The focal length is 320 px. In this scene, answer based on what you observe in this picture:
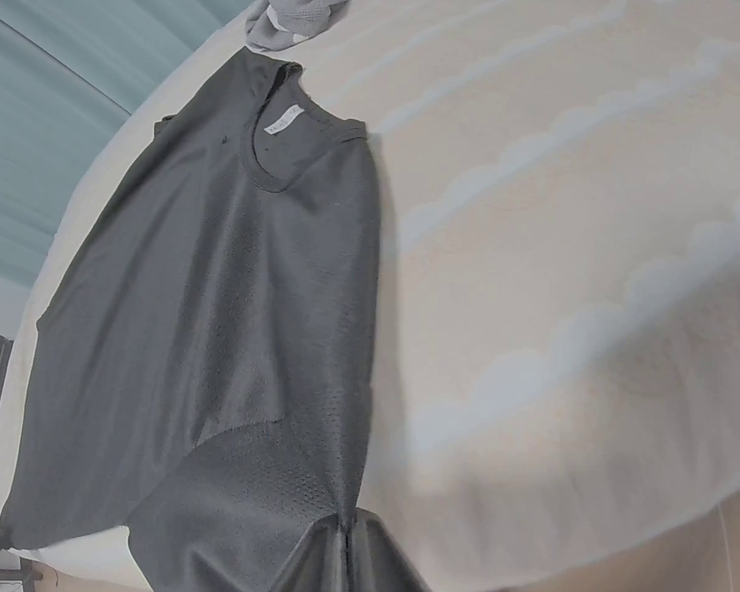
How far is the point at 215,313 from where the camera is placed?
0.501 ft

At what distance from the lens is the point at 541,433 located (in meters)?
0.083

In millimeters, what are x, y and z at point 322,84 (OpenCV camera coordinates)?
(-34, -172, 238)

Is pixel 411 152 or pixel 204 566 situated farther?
pixel 411 152

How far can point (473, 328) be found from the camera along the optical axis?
0.346ft

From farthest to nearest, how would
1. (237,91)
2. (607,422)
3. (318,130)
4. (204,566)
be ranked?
(237,91) → (318,130) → (204,566) → (607,422)

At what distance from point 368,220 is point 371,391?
0.072 m

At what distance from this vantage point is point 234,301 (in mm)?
155

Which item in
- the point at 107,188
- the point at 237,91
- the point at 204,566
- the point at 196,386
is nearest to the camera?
the point at 204,566

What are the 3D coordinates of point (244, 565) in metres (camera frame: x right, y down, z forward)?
(-0.049, 0.106, 0.093)

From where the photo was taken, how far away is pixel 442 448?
0.305ft

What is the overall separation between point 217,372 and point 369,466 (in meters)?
0.087

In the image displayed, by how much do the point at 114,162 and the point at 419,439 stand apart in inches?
36.65

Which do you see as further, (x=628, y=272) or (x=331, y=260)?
(x=331, y=260)

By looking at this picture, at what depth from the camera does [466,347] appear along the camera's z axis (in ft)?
0.340

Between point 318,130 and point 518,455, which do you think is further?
point 318,130

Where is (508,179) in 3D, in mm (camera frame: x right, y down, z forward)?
(56, -48, 125)

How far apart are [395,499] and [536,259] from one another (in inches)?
3.68

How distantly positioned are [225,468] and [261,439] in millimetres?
24

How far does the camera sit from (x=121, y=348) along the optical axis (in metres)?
0.201

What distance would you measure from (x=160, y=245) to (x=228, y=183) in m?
0.085

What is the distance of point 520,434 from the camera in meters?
0.085

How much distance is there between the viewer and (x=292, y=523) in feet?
0.307
